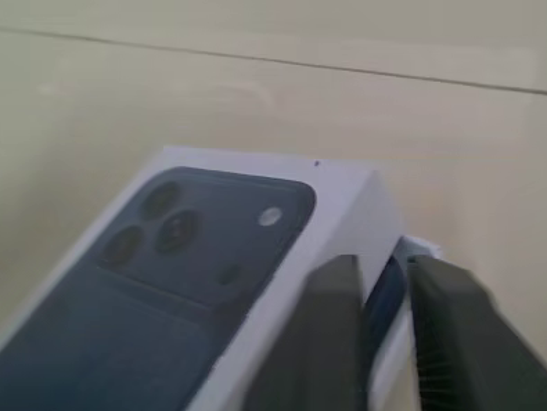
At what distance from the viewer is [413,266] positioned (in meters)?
0.087

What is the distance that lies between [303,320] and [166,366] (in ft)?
0.150

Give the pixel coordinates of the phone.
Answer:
(380,298)

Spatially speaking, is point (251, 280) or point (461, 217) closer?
point (251, 280)

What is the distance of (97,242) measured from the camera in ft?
0.495

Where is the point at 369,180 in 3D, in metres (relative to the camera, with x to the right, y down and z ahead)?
(0.022, -0.006, 0.124)

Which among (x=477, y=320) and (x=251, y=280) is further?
(x=251, y=280)

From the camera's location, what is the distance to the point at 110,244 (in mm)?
147

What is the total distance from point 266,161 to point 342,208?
32mm

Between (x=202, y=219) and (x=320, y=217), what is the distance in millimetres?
31

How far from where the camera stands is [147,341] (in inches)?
4.52

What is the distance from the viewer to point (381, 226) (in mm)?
128

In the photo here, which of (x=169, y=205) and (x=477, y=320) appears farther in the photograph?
(x=169, y=205)

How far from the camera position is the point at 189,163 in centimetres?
15.5

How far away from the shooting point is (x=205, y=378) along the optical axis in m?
0.100

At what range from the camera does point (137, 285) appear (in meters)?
0.129

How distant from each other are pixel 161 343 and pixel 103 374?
1.4 centimetres

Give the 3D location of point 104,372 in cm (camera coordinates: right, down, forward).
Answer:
(-3.5, 3.5, 11.5)
